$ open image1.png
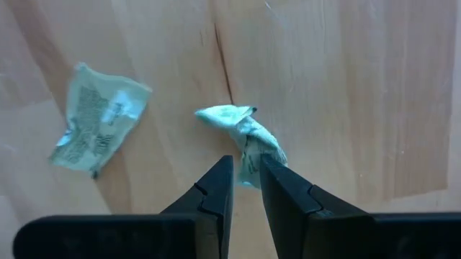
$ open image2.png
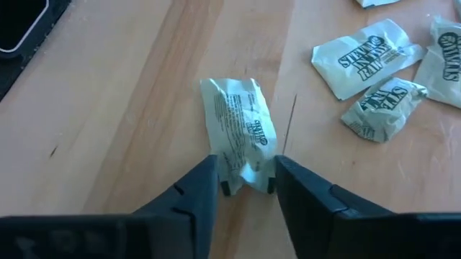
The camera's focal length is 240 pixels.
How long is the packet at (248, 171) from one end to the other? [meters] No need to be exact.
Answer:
0.05
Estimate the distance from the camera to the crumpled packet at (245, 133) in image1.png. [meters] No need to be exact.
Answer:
0.11
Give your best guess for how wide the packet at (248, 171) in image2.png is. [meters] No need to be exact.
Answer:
0.03
